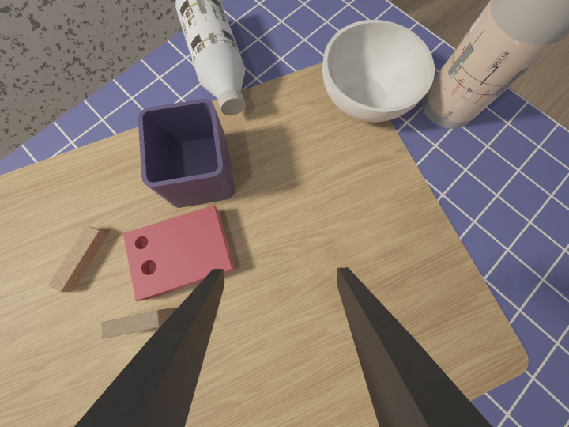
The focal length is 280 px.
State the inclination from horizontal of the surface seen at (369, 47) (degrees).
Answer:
61°
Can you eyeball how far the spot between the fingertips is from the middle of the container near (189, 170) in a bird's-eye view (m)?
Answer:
0.168 m
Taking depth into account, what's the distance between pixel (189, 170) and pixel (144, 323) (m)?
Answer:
0.173 m
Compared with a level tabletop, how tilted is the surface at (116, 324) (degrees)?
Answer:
1°
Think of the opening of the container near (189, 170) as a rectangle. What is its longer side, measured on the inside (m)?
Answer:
0.078 m
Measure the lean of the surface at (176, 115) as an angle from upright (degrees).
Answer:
0°
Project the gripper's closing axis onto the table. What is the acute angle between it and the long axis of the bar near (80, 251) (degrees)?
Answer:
65°
